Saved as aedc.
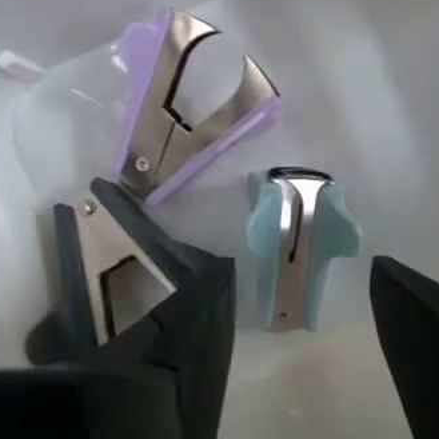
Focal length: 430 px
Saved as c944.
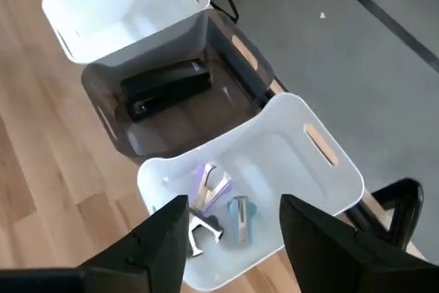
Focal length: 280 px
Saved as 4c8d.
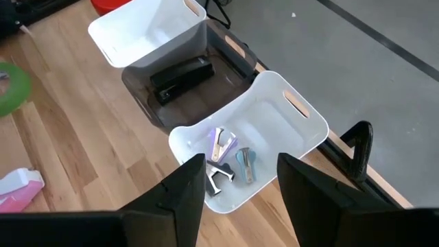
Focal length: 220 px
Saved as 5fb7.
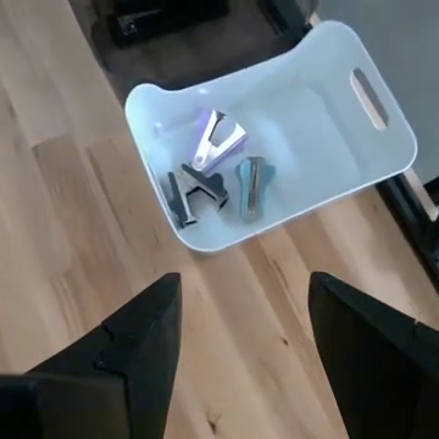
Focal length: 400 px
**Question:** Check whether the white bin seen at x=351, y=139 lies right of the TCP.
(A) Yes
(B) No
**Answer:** A

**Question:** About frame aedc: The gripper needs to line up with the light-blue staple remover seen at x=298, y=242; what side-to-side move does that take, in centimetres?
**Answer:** Left 0.2 centimeters.

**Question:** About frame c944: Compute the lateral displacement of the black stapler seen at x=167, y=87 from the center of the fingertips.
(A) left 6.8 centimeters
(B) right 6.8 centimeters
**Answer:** A

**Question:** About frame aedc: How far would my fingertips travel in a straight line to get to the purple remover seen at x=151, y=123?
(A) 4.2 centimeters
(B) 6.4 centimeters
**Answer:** B

